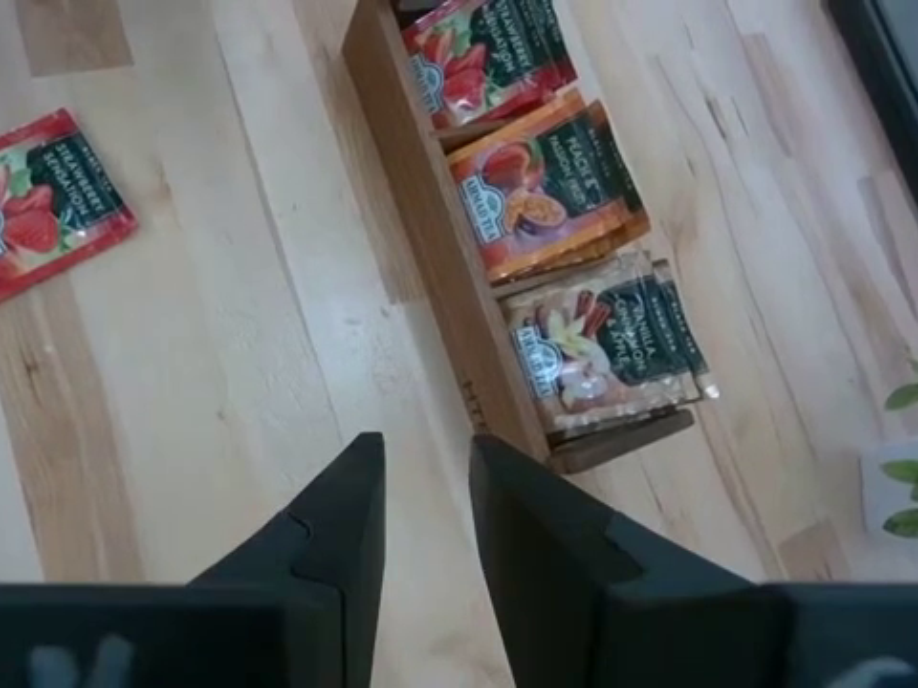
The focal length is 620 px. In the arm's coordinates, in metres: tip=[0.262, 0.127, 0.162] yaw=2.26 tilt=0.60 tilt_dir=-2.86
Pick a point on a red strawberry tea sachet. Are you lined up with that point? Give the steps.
Red strawberry tea sachet: at (20, 207)
Where the gripper would land if lowered straight down: (289, 458)
Gap right in the image ~ -0.120 m
Gap up in the image ~ 0.105 m
Image right, in the arm's axes = (cos(yaw), sin(yaw)) = (cos(2.26), sin(2.26)) = (-0.636, 0.772)
Image up, in the arm's axes = (-sin(yaw), cos(yaw)) = (-0.772, -0.636)
Move = gap right * image right + gap up * image up = -0.120 * (-0.636, 0.772) + 0.105 * (-0.772, -0.636) = (-0.005, -0.159) m
Goal = tip + move = (0.262, 0.127) + (-0.005, -0.159) = (0.257, -0.032) m
Length of the move = sqrt((-0.005)**2 + (-0.159)**2) = 0.159 m
Lined up (within 0.02 m)? 0.159 >= 0.02, so no
